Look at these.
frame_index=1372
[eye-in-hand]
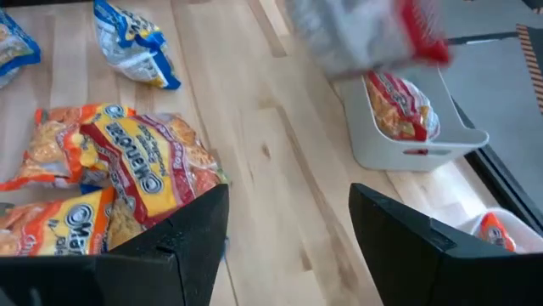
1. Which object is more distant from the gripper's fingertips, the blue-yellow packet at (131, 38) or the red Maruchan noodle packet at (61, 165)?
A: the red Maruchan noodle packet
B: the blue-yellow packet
B
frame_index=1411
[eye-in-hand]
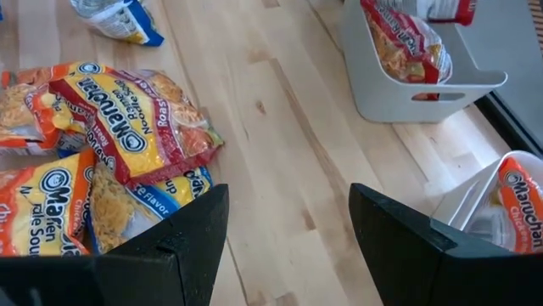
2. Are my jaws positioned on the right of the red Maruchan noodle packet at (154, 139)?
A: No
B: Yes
B
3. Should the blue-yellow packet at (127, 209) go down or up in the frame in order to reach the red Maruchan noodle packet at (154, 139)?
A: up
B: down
A
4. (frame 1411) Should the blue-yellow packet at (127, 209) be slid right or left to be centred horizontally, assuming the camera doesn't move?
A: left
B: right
B
